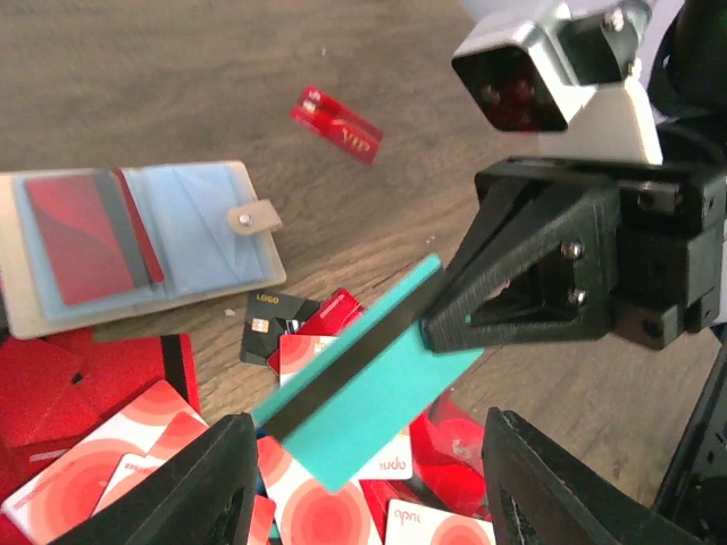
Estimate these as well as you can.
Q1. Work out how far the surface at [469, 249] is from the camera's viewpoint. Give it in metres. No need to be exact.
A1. 0.18 meters

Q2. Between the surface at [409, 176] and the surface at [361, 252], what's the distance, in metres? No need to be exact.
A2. 0.11 meters

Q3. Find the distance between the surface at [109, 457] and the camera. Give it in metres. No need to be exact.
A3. 0.22 meters

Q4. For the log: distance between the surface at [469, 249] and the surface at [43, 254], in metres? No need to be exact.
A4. 0.24 meters

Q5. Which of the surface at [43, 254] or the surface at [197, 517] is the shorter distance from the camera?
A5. the surface at [197, 517]

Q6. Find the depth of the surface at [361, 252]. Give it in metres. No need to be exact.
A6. 0.37 meters

